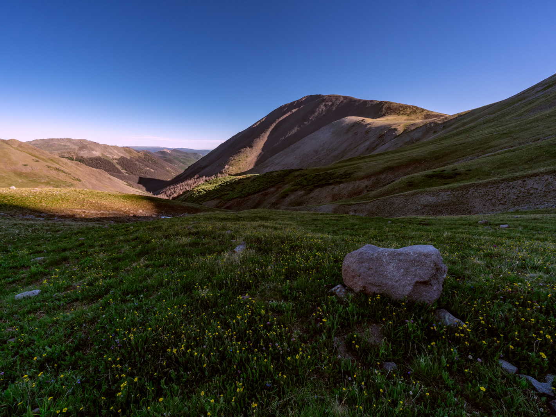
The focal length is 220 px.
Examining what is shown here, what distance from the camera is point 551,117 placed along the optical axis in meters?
66.5

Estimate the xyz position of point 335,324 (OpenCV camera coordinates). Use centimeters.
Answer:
(123, 254, 476)

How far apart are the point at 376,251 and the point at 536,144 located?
7019 cm

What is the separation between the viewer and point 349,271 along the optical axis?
247 inches

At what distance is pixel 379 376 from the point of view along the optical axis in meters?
3.57

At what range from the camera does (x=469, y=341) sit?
4.40 meters

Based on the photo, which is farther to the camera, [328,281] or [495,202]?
[495,202]

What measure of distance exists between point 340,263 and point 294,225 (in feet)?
42.8

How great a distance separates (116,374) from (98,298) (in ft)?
13.2

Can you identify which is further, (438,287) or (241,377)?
(438,287)

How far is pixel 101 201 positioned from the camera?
35.2m

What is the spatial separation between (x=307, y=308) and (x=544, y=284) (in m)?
6.33

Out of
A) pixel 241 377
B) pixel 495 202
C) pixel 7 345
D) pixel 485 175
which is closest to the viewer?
pixel 241 377

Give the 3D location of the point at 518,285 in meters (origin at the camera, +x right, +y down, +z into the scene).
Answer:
(6.17, 2.01, 5.86)

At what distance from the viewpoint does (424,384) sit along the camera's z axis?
3660mm

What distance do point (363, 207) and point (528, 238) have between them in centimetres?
3319

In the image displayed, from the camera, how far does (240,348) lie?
4235 mm

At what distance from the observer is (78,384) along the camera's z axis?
11.7 ft

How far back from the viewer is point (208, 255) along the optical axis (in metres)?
9.13

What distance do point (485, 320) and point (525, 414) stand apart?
6.59ft

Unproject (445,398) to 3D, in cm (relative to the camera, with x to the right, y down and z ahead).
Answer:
(250, 285, 335)

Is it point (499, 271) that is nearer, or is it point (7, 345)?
point (7, 345)

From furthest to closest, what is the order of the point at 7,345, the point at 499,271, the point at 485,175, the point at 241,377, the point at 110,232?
the point at 485,175 → the point at 110,232 → the point at 499,271 → the point at 7,345 → the point at 241,377
